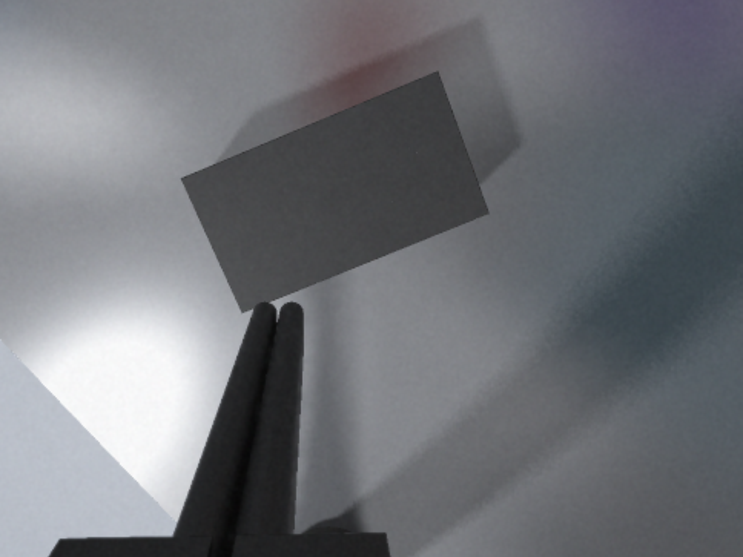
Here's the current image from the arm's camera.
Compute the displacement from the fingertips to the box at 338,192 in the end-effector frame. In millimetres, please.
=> right: 25 mm, up: 16 mm and forward: 171 mm
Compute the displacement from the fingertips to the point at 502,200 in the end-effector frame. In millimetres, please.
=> right: 163 mm, up: 1 mm and forward: 231 mm
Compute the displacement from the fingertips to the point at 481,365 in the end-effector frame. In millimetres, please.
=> right: 152 mm, down: 142 mm and forward: 223 mm
